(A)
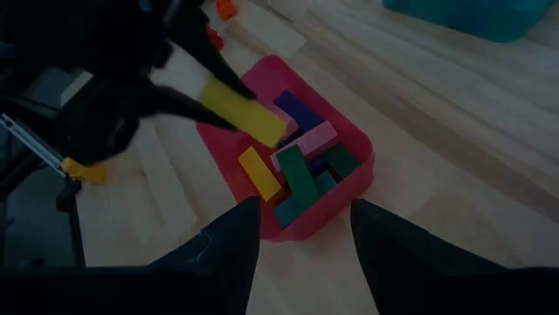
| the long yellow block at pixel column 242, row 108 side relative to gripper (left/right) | Left. |
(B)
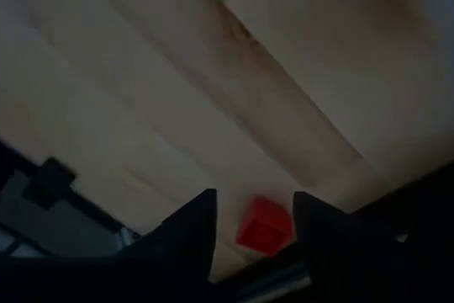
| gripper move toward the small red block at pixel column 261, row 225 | Right: 11 millimeters, down: 63 millimeters, forward: 71 millimeters. |
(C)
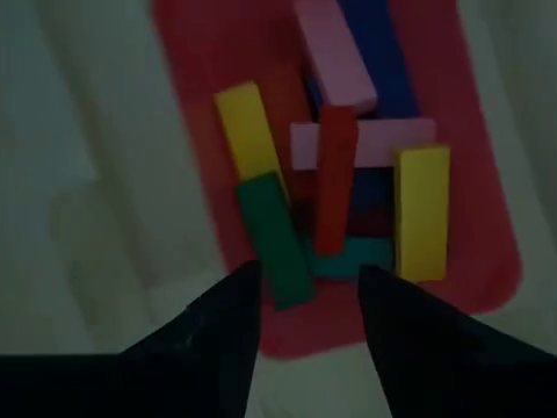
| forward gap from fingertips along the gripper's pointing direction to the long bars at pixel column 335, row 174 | 75 millimeters. |
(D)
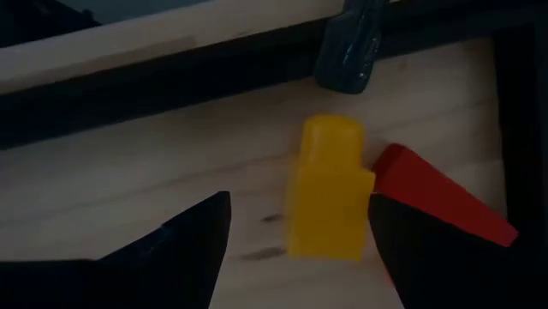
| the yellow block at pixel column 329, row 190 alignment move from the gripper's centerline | Right: 10 millimeters, up: 5 millimeters. |
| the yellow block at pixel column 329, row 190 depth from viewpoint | 108 millimeters. |
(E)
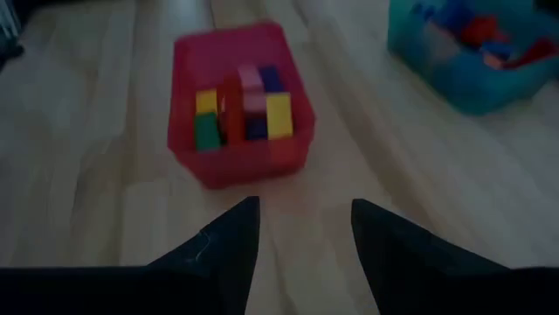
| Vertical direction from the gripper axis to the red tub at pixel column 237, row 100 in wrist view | Up. |
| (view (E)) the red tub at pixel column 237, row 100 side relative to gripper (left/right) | Left. |
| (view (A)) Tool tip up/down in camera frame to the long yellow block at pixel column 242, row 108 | Up. |
